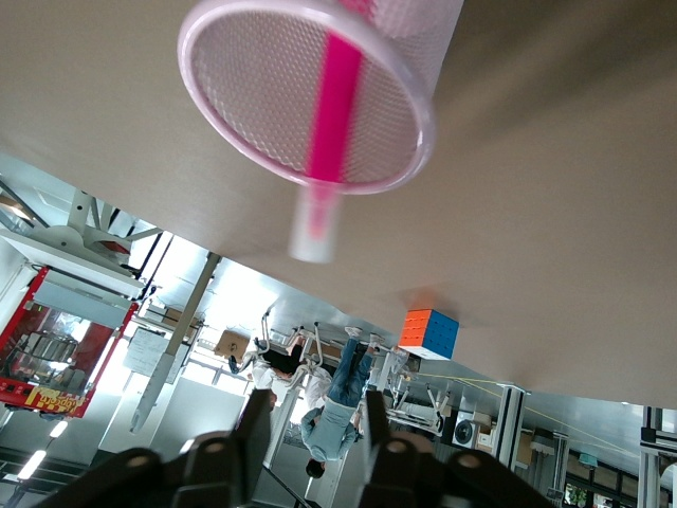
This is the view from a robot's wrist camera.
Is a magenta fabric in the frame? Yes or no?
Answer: No.
Find a pink marker and give the pixel.
Answer: <325, 137>
At what distance from the camera does point <167, 21> appear (mm)?
Answer: 244 millimetres.
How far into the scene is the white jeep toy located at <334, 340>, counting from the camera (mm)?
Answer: No white jeep toy visible.
